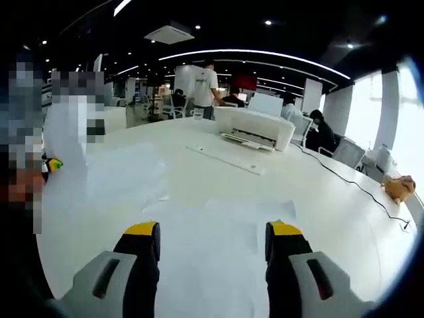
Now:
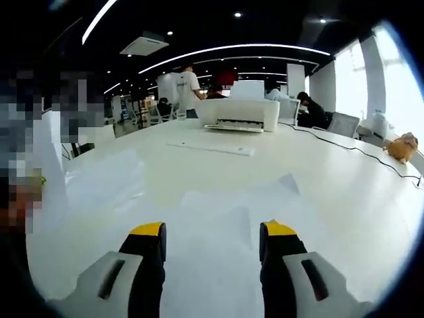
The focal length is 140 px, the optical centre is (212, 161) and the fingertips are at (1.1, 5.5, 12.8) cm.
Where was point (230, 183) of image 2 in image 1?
[241, 200]
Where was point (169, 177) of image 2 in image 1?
[190, 185]
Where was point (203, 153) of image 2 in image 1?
[219, 165]
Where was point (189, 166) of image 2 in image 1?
[207, 177]
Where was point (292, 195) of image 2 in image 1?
[290, 218]
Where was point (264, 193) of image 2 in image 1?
[268, 213]
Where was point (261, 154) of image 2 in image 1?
[270, 174]
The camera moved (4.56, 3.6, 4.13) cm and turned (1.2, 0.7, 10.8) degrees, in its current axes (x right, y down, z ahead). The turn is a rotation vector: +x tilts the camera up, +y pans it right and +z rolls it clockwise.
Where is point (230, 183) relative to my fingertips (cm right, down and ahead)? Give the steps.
Match in image 1: (241, 200)
Lens distortion: too large to triangulate
Depth ≈ 24.4 cm
Right of the camera = (x - centre x) * depth / focal length = (230 - 212) * 24.4 / 140 = 3.1 cm
Down from the camera = (y - centre y) * depth / focal length = (183 - 161) * 24.4 / 140 = 3.8 cm
From the fingertips = (right, down, depth) - fingertips = (3.1, 3.8, 24.4) - (1.1, 5.5, 12.8) = (2.0, -1.7, 11.6) cm
Between the fingers? no
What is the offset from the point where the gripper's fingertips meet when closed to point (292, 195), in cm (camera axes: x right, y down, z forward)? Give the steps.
Match in image 1: (290, 218)
Lens distortion: too large to triangulate
Depth ≈ 19.5 cm
Right of the camera ≈ 13.0 cm
Down from the camera ≈ 5.6 cm
From the fingertips = (right, down, depth) - fingertips = (13.0, 5.6, 19.5) - (1.1, 5.5, 12.8) = (11.9, 0.1, 6.7) cm
Between the fingers? no
